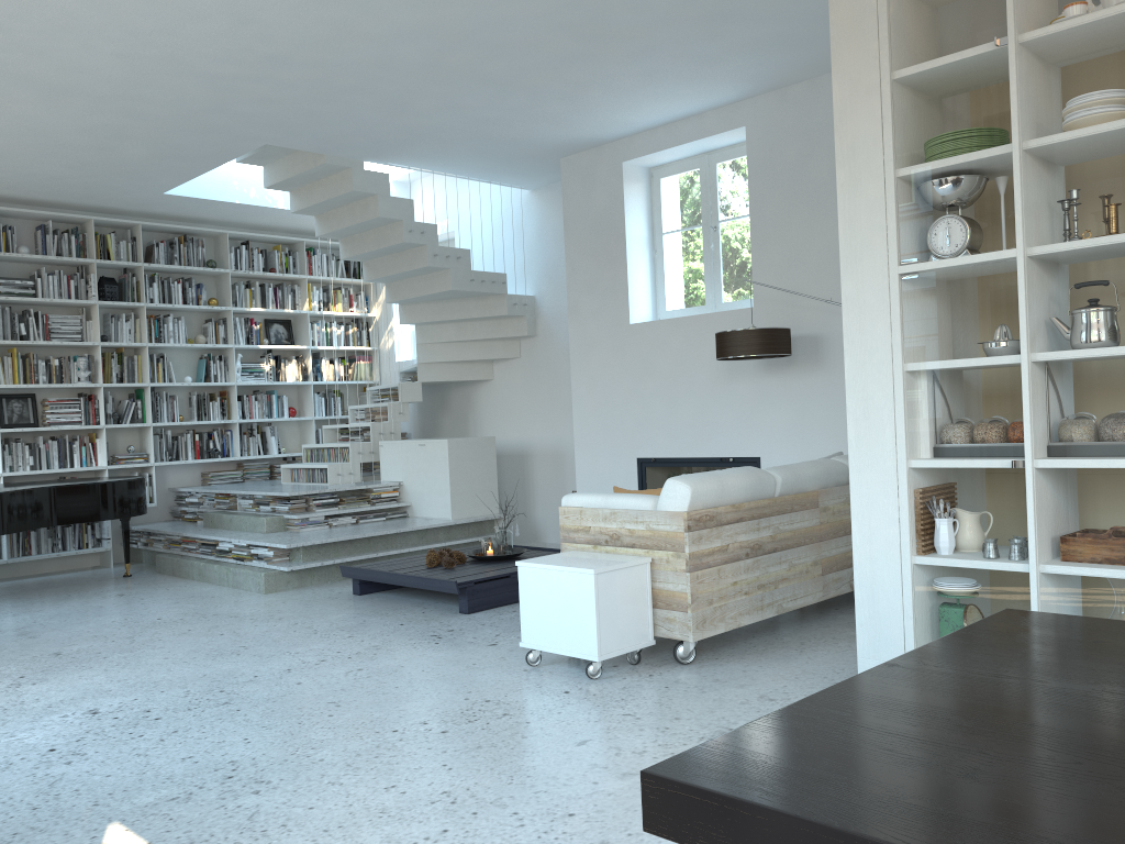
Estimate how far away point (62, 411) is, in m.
8.60
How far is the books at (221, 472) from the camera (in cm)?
963.9
